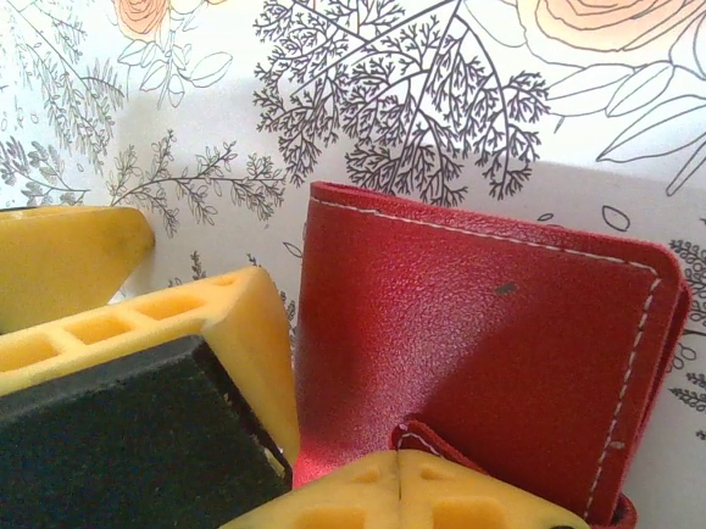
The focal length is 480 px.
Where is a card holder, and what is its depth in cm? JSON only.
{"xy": [518, 338], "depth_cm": 7.7}
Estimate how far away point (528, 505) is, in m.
0.069
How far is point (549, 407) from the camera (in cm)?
7.6
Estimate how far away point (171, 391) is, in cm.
6.4
